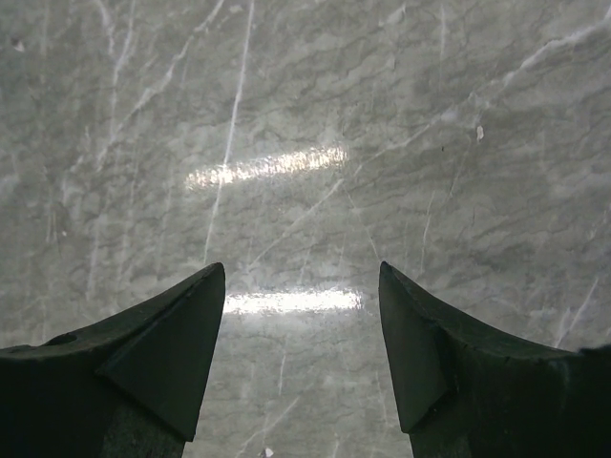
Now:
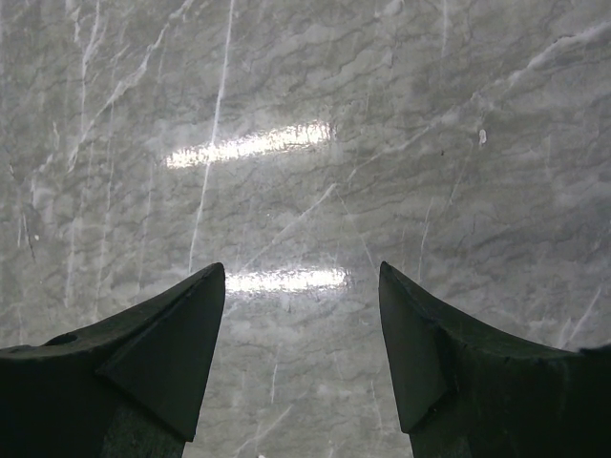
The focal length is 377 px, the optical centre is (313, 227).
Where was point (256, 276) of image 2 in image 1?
[267, 268]
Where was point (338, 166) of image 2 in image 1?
[345, 162]
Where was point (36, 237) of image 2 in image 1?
[64, 233]
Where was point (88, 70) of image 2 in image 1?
[119, 79]
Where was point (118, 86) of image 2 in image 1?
[146, 92]
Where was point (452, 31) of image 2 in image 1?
[449, 37]
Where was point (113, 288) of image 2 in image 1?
[132, 281]
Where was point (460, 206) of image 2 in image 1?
[460, 199]
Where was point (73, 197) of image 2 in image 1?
[99, 195]
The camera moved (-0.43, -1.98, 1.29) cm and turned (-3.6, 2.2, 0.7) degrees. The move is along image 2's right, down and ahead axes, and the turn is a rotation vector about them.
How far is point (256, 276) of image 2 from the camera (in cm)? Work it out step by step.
Same point in image 1: (267, 268)
Lens distortion: small
With the camera's turn undone = (267, 268) rotated by (3.6, -2.2, -0.7) degrees = (253, 245)
Disparity in y = 245 - 276 = -31 px
Pixels from centre = 245 - 227 = 18 px
Depth = (focal length * move down - pixels from centre * move ahead) / disparity = (377 * (-1.98) - 18 * 1.29) / (-31) = (-746.46 - 23.22) / (-31) = -769.68 / (-31) = 24.8 cm
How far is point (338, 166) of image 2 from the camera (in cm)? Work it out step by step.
Same point in image 1: (345, 162)
Lens distortion: small
With the camera's turn undone = (345, 162) rotated by (3.6, -2.2, -0.7) degrees = (330, 137)
Disparity in y = 137 - 166 = -29 px
Pixels from centre = 137 - 227 = -90 px
Depth = (focal length * move down - pixels from centre * move ahead) / disparity = (377 * (-1.98) - (-90) * 1.29) / (-29) = (-746.46 - (-116.1)) / (-29) = -630.36 / (-29) = 21.7 cm
